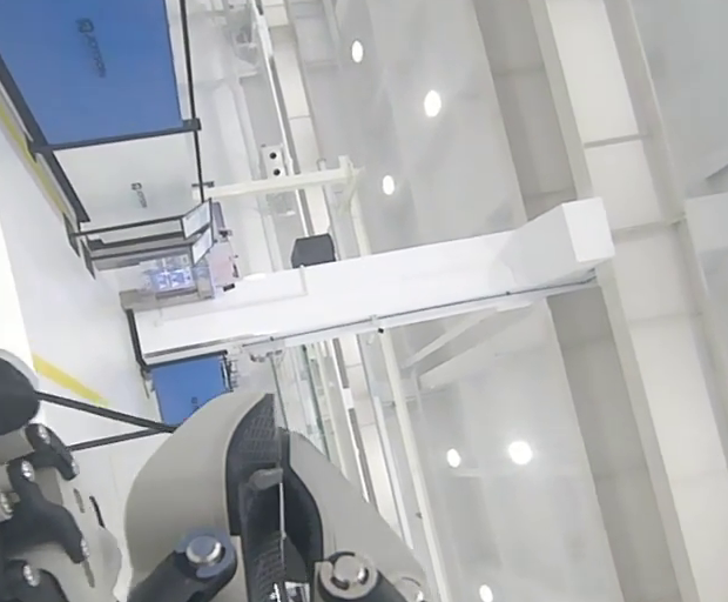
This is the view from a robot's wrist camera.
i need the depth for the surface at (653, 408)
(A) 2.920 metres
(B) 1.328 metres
A

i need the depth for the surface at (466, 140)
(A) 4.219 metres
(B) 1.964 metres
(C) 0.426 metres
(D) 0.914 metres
A

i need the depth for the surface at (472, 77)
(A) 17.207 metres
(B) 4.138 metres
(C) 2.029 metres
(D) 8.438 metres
B

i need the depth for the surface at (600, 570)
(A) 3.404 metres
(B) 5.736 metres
A

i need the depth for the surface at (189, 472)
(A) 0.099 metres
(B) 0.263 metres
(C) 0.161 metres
A

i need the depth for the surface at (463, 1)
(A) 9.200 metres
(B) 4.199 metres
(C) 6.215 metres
B

